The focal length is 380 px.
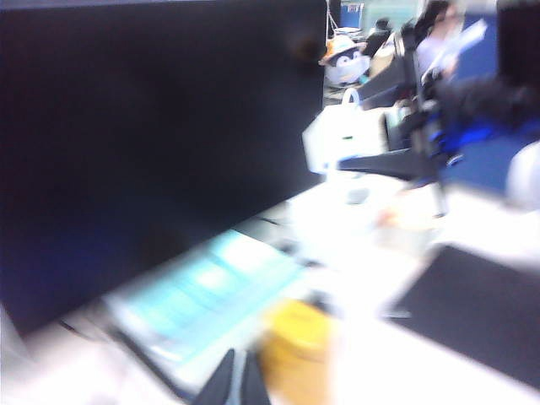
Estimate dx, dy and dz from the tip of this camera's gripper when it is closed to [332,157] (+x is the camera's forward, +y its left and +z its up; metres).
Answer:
(0.239, -0.057, 0.078)

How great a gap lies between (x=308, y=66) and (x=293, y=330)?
39.6 cm

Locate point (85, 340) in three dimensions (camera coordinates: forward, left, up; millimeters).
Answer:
(646, 321, -230)

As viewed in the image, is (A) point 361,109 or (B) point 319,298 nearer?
(A) point 361,109

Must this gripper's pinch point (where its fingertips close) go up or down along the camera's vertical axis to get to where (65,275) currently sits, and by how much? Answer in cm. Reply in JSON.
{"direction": "down", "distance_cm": 3.7}

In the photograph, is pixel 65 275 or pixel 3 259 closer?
pixel 3 259

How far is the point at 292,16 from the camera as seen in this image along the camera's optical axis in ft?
1.795

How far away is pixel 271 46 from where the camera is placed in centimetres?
53.4

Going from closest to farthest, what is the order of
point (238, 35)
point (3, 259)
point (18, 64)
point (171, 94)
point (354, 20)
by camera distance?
point (18, 64), point (3, 259), point (171, 94), point (238, 35), point (354, 20)

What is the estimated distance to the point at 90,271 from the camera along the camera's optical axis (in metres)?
0.424

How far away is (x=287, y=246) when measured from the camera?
0.840 m

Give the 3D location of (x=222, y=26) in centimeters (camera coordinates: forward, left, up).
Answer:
(46.5, 6.6, 21.4)

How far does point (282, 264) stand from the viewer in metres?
0.633

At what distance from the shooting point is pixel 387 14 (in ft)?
16.304

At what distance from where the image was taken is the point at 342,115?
1.066ft

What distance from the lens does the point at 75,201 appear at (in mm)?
391

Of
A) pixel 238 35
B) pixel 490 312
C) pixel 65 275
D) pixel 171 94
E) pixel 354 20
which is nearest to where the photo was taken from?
pixel 65 275

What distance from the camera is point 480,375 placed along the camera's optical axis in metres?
0.547

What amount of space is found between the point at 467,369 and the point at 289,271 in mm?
294

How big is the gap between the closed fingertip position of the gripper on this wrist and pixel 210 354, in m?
0.455

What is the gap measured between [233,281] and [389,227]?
378 millimetres

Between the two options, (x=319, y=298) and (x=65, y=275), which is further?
(x=319, y=298)

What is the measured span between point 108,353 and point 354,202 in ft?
1.703

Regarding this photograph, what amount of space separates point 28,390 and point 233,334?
32.1cm

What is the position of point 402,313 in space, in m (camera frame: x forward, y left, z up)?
(0.660, -0.216, -0.189)

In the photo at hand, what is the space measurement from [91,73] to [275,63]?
0.264m

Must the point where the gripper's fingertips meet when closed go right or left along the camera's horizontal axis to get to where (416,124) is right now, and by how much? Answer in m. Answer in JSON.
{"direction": "right", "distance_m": 0.130}
